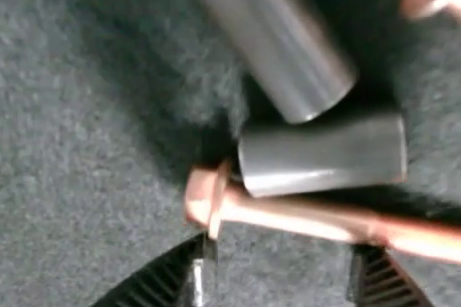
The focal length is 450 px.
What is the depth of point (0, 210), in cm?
14.3
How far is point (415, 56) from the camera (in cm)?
9.6
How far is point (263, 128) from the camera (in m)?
0.103
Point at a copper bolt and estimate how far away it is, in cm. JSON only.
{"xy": [330, 222], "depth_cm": 11.6}
